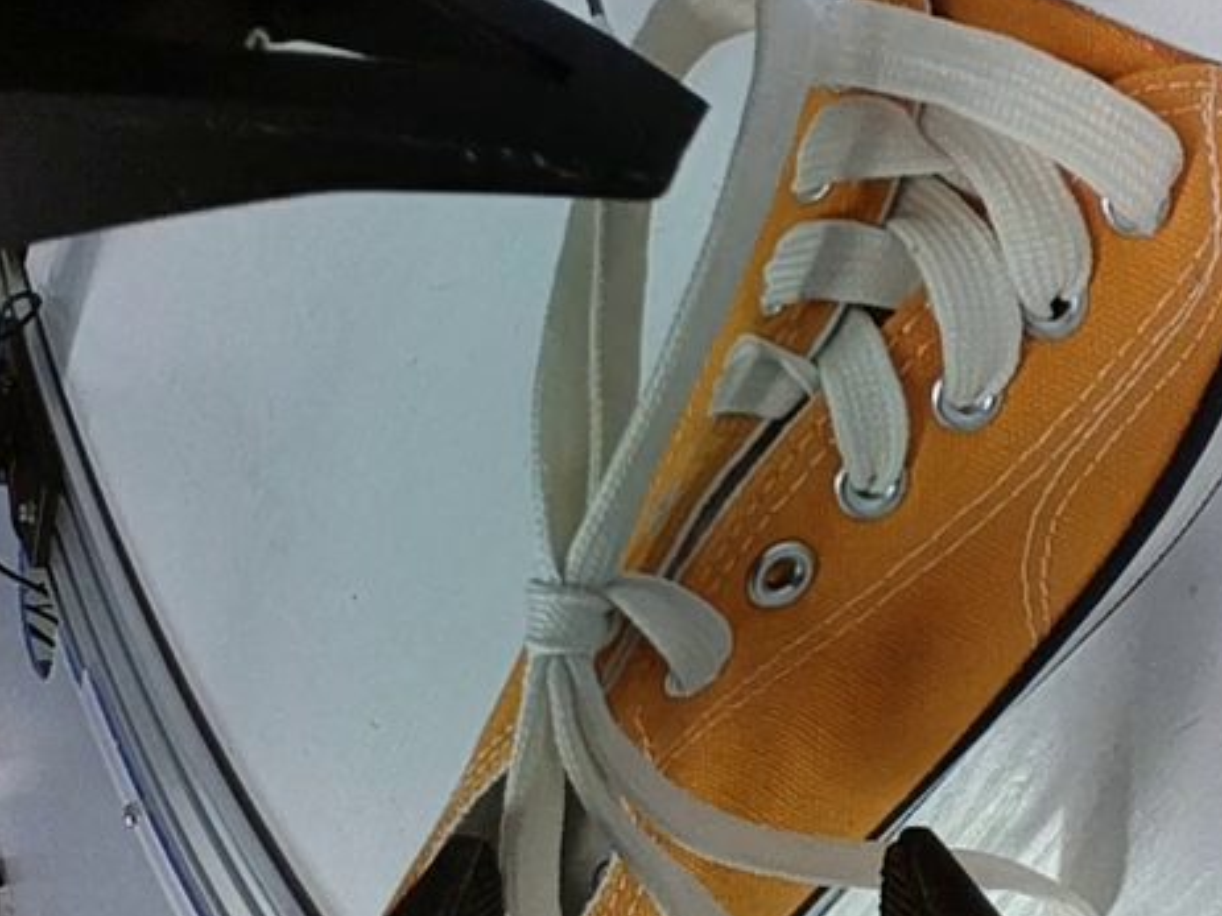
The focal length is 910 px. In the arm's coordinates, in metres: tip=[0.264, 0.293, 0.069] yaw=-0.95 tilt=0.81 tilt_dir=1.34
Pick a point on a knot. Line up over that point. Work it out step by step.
Knot: pixel (568, 613)
Spot straight below the gripper: (791, 820)
Offset right in the image ≈ -0.012 m
Offset up in the image ≈ 0.030 m
Image right, in the arm's axes = (cos(yaw), sin(yaw)) = (cos(-0.95), sin(-0.95)) = (0.582, -0.813)
Image up, in the arm's axes = (-sin(yaw), cos(yaw)) = (0.813, 0.582)
Move = offset right * image right + offset up * image up = -0.012 * (0.582, -0.813) + 0.030 * (0.813, 0.582) = (0.017, 0.027) m
Goal = tip + move = (0.264, 0.293) + (0.017, 0.027) = (0.281, 0.320) m
Length of the move = sqrt(0.017^2 + 0.027^2) = 0.032 m
Lined up before the move (within 0.02 m)? 0.032 >= 0.02, so no
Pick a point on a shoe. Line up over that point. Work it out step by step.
Shoe: pixel (972, 357)
Spot straight below the gripper: (791, 820)
Offset right in the image ≈ 0.023 m
Offset up in the image ≈ 0.058 m
Image right, in the arm's axes = (cos(yaw), sin(yaw)) = (cos(-0.95), sin(-0.95)) = (0.582, -0.813)
Image up, in the arm's axes = (-sin(yaw), cos(yaw)) = (0.813, 0.582)
Move = offset right * image right + offset up * image up = 0.023 * (0.582, -0.813) + 0.058 * (0.813, 0.582) = (0.061, 0.015) m
Goal = tip + move = (0.264, 0.293) + (0.061, 0.015) = (0.325, 0.308) m
Length of the move = sqrt(0.061^2 + 0.015^2) = 0.063 m
Lined up before the move (within 0.02 m)? 0.063 >= 0.02, so no
